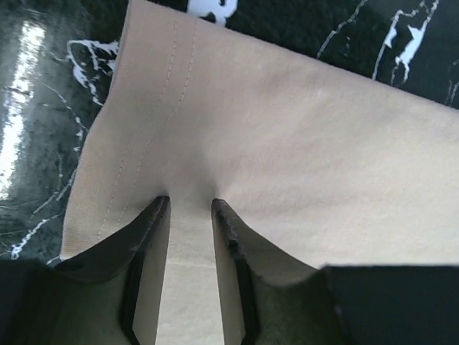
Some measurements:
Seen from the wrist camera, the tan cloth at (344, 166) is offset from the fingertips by 75 mm right.
